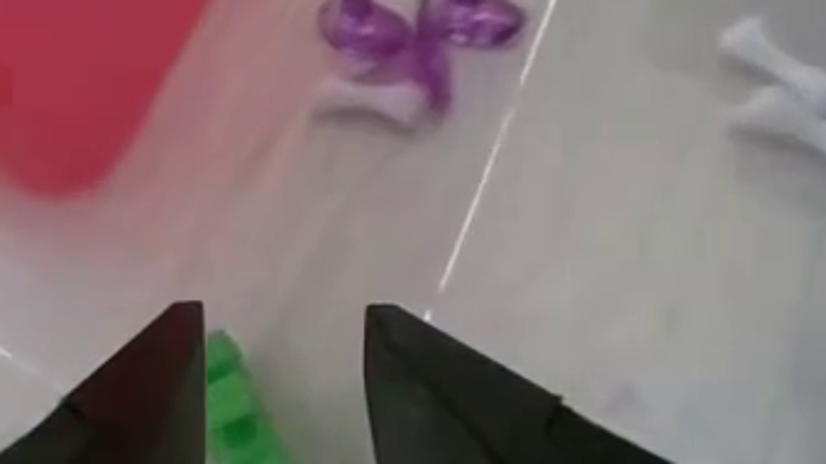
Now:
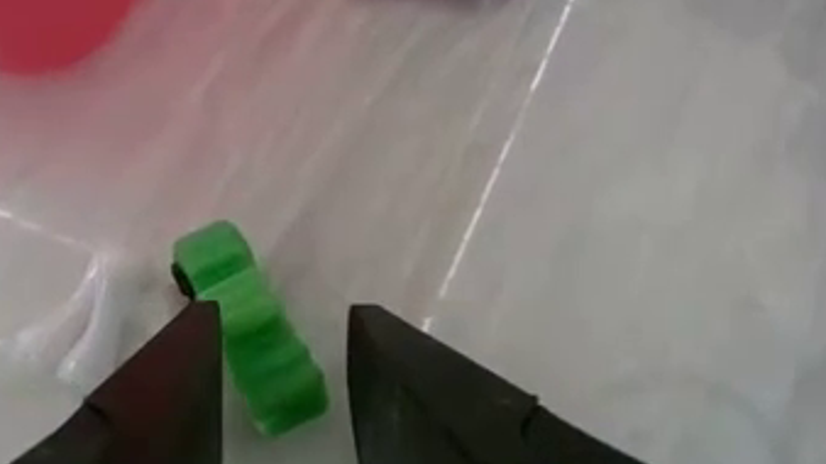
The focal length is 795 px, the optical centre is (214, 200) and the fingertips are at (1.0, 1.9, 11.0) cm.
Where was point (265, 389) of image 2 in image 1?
out of view
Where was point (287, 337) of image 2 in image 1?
[265, 429]
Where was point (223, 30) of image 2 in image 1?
[211, 152]
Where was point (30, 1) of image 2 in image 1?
[52, 148]
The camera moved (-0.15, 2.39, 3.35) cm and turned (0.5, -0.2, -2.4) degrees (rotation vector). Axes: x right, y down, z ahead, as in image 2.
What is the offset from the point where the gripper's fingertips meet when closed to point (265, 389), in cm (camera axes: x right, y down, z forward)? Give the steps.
Match in image 1: out of view, so can't triangulate
Depth ≈ 11.1 cm
Right of the camera = (x - centre x) * depth / focal length = (265 - 214) * 11.1 / 795 = 0.7 cm
Down from the camera = (y - centre y) * depth / focal length = (389 - 200) * 11.1 / 795 = 2.6 cm
Offset = (right, down, depth) - fingertips = (0.7, 2.6, 11.1) - (1.0, 1.9, 11.0) = (-0.3, 0.7, 0.1) cm
Between the fingers? yes
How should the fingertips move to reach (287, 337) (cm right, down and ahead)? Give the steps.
Match in image 1: (265, 429)
Lens distortion: small
Corrected for the turn = (265, 429) rotated by (-0.5, 0.2, 2.4) degrees = (258, 439)
Shift in y = 439 - 337 = 102 px
Pixels from centre = 439 - 200 = 239 px
Depth = (focal length * move down - pixels from centre * move ahead) / shift = (795 * 2.39 - 239 * 3.35) / 102 = (1900.05 - 800.65) / 102 = 1099.4 / 102 = 10.8 cm
Right of the camera = (x - centre x) * depth / focal length = (287 - 214) * 10.8 / 795 = 1.0 cm
Down from the camera = (y - centre y) * depth / focal length = (337 - 200) * 10.8 / 795 = 1.9 cm
Offset = (right, down, depth) - fingertips = (1.0, 1.9, 10.8) - (1.0, 1.9, 11.0) = (0.0, 0.0, -0.2) cm
Between the fingers? yes
